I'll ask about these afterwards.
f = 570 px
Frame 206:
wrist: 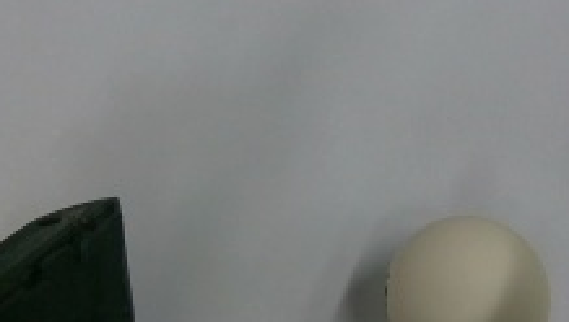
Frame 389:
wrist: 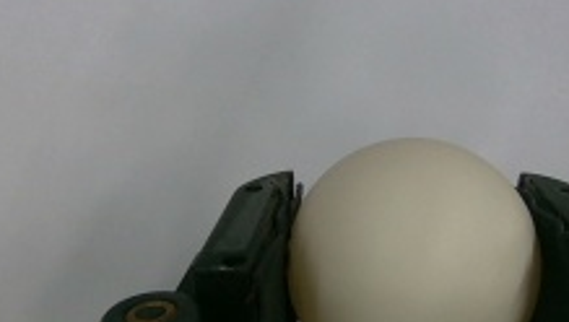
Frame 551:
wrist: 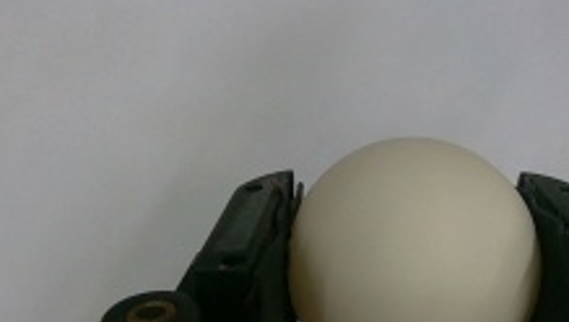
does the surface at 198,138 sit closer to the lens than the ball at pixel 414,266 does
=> no
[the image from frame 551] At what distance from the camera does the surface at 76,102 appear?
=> 25.2 cm
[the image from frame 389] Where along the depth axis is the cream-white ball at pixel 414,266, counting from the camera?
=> 6.8 cm
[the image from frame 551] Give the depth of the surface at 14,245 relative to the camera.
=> 23.4 cm
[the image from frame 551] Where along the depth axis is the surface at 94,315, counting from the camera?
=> 21.9 cm
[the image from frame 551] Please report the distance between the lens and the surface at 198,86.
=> 24.7 cm
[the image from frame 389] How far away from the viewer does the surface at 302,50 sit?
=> 19.0 cm
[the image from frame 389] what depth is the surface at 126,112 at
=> 18.7 cm
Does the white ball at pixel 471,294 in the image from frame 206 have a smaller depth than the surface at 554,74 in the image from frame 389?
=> yes
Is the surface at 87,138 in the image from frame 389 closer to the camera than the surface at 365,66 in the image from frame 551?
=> yes
